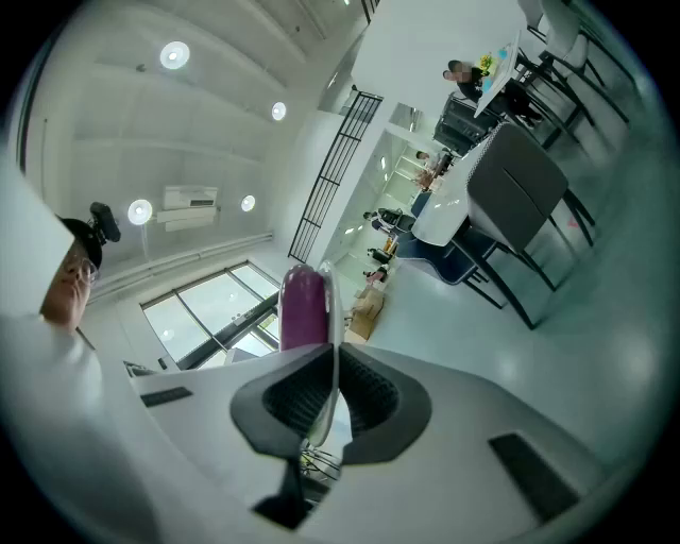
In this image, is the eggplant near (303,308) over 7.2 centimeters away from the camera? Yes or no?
Yes
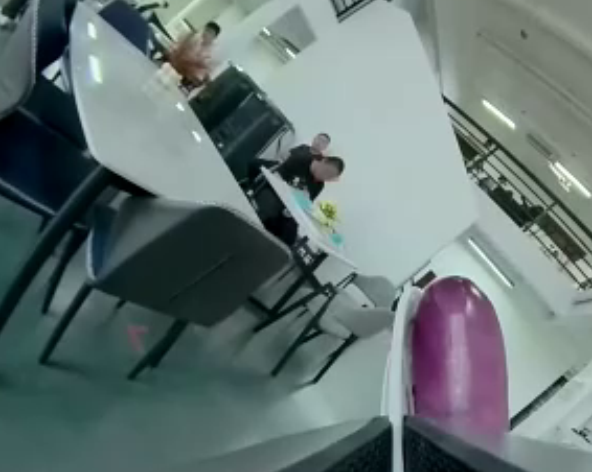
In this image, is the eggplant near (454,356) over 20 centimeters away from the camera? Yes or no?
No
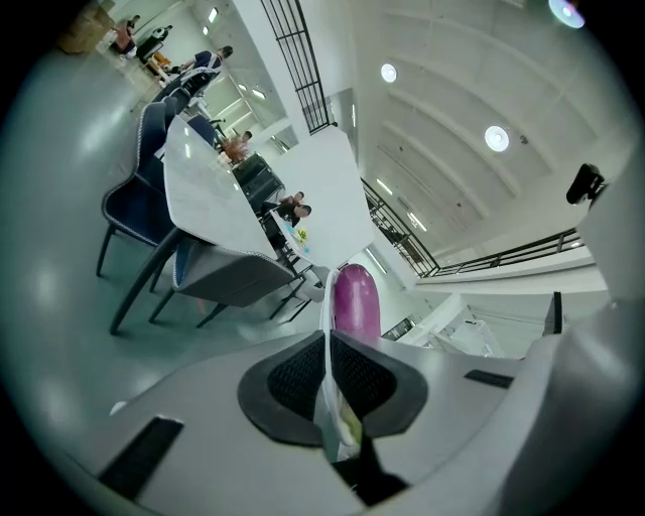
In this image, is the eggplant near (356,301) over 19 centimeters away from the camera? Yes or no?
No
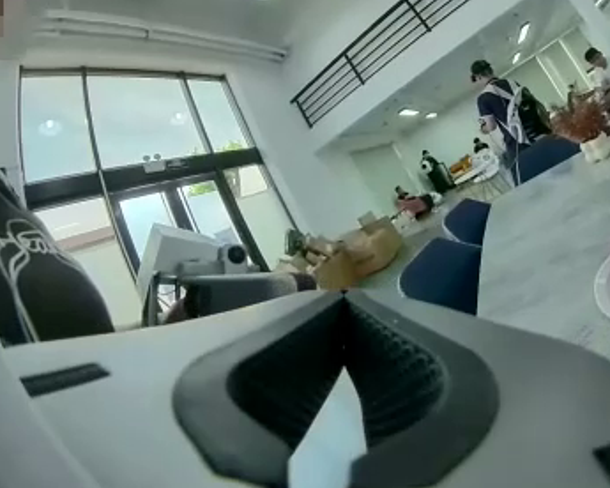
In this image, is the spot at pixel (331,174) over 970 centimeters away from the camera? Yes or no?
No
